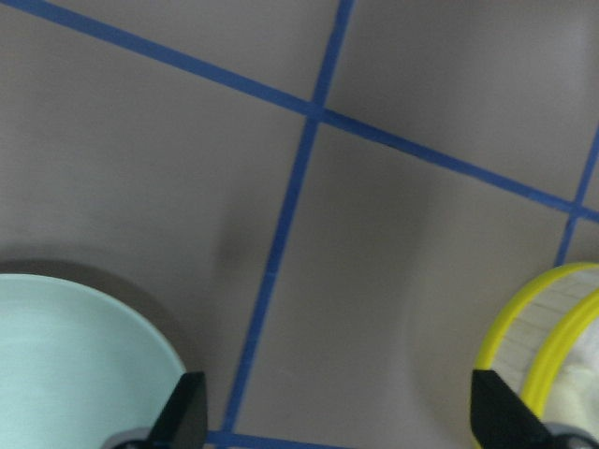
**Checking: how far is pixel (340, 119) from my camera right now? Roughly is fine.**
The depth of pixel (340, 119) is 12 in.

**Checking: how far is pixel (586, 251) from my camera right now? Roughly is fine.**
The depth of pixel (586, 251) is 15 in.

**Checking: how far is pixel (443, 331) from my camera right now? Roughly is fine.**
The depth of pixel (443, 331) is 14 in.

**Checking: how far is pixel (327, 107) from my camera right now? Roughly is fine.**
The depth of pixel (327, 107) is 12 in.

